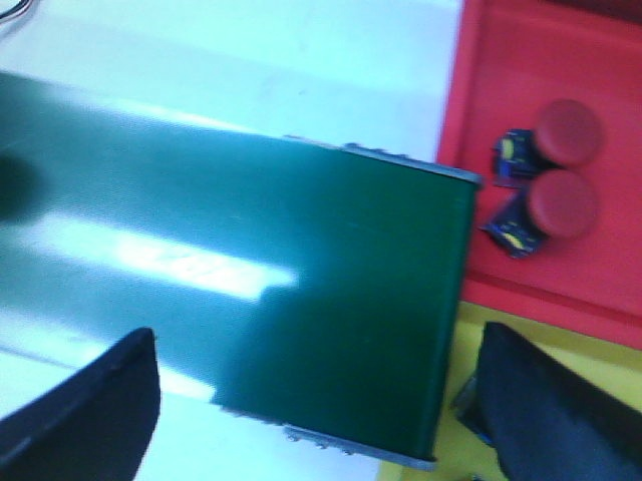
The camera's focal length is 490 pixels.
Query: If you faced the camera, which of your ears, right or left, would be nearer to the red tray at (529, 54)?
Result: left
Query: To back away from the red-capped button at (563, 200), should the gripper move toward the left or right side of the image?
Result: left
